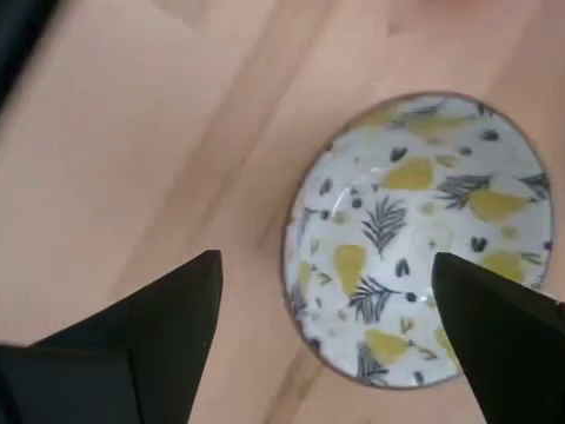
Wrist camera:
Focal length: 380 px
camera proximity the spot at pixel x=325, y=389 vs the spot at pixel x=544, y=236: the spot at pixel x=544, y=236
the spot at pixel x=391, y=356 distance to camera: 165 mm
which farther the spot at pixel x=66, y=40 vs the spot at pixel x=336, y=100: the spot at pixel x=336, y=100
